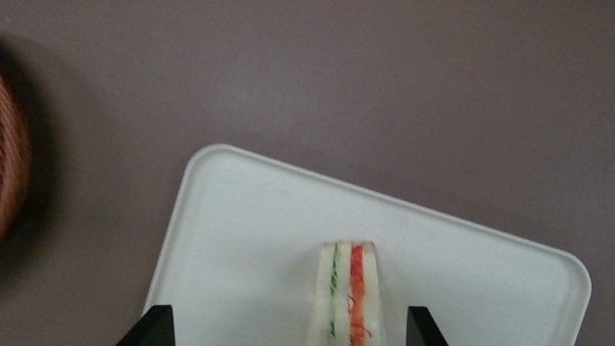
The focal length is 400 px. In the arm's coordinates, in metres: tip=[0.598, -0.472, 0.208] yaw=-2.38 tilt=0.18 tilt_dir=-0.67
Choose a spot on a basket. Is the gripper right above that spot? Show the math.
Basket: pixel (10, 126)
Where the gripper would land: (314, 243)
Offset right in the image ~ -0.237 m
Offset up in the image ~ 0.103 m
Image right, in the arm's axes = (cos(yaw), sin(yaw)) = (cos(-2.38), sin(-2.38)) = (-0.724, -0.690)
Image up, in the arm's axes = (-sin(yaw), cos(yaw)) = (0.690, -0.724)
Move = offset right * image right + offset up * image up = -0.237 * (-0.724, -0.690) + 0.103 * (0.690, -0.724) = (0.243, 0.089) m
Target = tip + move = (0.598, -0.472) + (0.243, 0.089) = (0.841, -0.383) m
Length of the move = sqrt(0.243**2 + 0.089**2) = 0.259 m
Lined up (within 0.02 m)? 0.259 >= 0.02, so no
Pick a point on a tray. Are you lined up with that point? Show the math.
Tray: pixel (507, 297)
Where the gripper would land: (314, 243)
Offset right in the image ~ 0.177 m
Offset up in the image ~ -0.052 m
Image right, in the arm's axes = (cos(yaw), sin(yaw)) = (cos(-2.38), sin(-2.38)) = (-0.724, -0.690)
Image up, in the arm's axes = (-sin(yaw), cos(yaw)) = (0.690, -0.724)
Move = offset right * image right + offset up * image up = 0.177 * (-0.724, -0.690) + (-0.052) * (0.690, -0.724) = (-0.164, -0.084) m
Target = tip + move = (0.598, -0.472) + (-0.164, -0.084) = (0.434, -0.556) m
Length of the move = sqrt((-0.164)**2 + (-0.084)**2) = 0.184 m
Lined up (within 0.02 m)? 0.184 >= 0.02, so no
